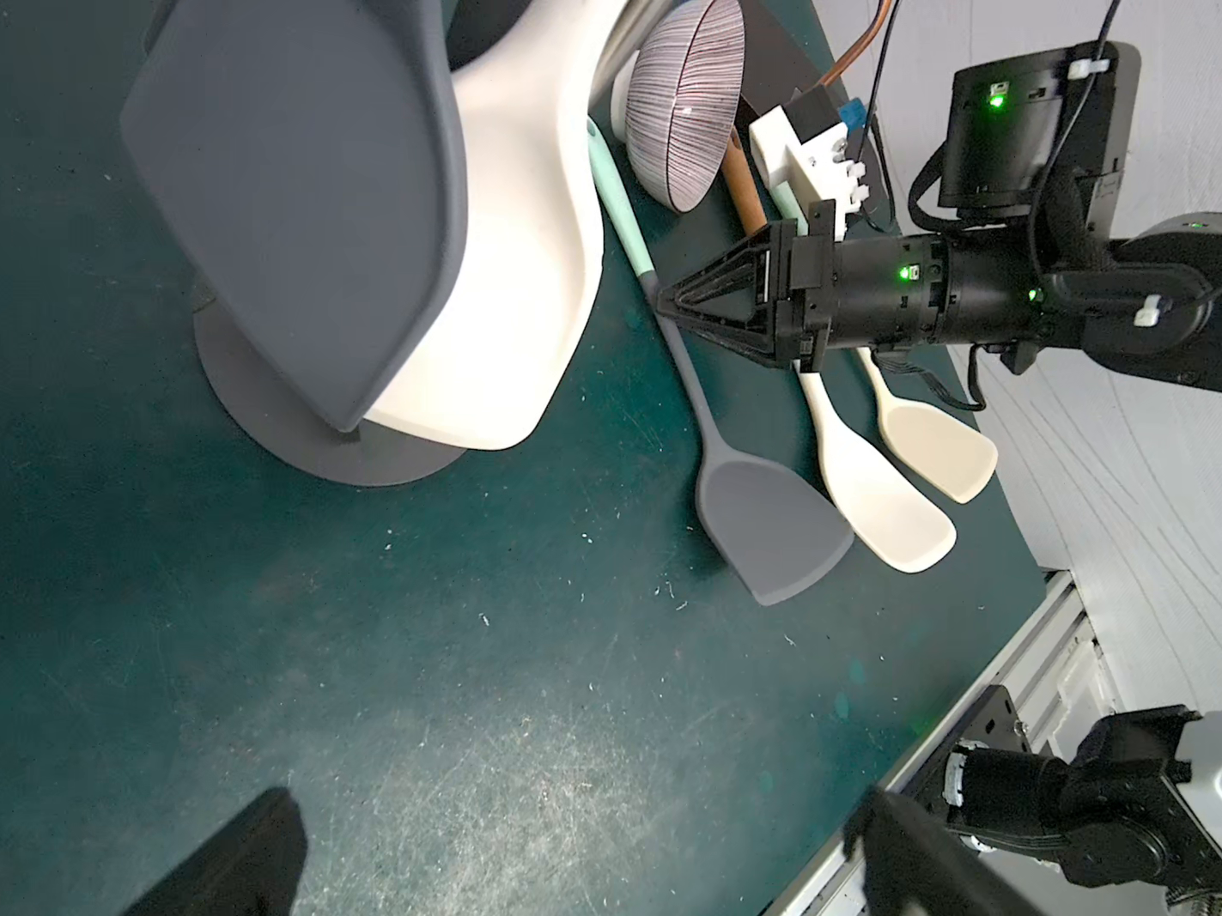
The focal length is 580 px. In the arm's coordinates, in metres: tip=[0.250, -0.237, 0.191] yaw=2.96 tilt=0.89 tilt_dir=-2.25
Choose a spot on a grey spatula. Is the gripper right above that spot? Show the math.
Grey spatula: at (781, 534)
Spot straight below the gripper: (368, 735)
Gap right in the image ≈ 0.221 m
Gap up in the image ≈ 0.099 m
Image right, in the arm's axes = (cos(yaw), sin(yaw)) = (cos(2.96), sin(2.96)) = (-0.984, 0.181)
Image up, in the arm's axes = (-sin(yaw), cos(yaw)) = (-0.181, -0.984)
Move = gap right × image right + gap up × image up = 0.221 × (-0.984, 0.181) + 0.099 × (-0.181, -0.984) = (-0.235, -0.057) m
Target = tip + move = (0.250, -0.237) + (-0.235, -0.057) = (0.015, -0.294) m
Length of the move = √((-0.235)² + (-0.057)²) = 0.242 m
Lined up (within 0.02 m)? 0.242 ≥ 0.02, so no
